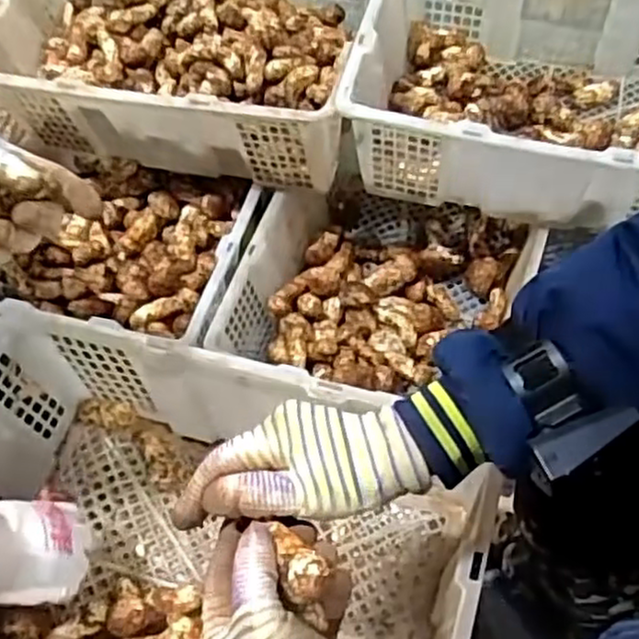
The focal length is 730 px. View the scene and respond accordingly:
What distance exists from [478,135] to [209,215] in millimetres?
444

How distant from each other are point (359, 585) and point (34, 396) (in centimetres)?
38.5

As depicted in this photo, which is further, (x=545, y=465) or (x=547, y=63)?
(x=547, y=63)

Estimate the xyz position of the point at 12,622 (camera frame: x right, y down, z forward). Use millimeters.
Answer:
(-278, 277, 682)

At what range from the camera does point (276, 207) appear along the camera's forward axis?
3.259 feet

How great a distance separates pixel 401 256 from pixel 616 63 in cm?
41.9

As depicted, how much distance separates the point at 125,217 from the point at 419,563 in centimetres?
71.7

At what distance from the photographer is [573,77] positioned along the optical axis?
40.55 inches

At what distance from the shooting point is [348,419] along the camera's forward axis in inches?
18.29

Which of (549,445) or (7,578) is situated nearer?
(549,445)

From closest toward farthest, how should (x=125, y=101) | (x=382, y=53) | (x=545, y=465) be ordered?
1. (x=545, y=465)
2. (x=125, y=101)
3. (x=382, y=53)

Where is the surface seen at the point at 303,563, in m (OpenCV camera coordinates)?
(-0.008, 0.132, 0.394)

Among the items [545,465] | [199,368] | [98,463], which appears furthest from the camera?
[98,463]

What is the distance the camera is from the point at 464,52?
1.05m

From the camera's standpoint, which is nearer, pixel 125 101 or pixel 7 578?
pixel 7 578

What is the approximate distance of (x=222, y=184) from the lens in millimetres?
1092

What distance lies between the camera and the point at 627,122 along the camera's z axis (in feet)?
3.19

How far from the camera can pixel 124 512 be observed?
0.77 meters

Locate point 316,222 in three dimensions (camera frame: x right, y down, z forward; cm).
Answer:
(-0.1, -14.3, 108.7)

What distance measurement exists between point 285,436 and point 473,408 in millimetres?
115

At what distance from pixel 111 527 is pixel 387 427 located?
1.377 ft

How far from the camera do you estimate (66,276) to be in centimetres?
101.3

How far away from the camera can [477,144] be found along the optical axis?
0.81 metres
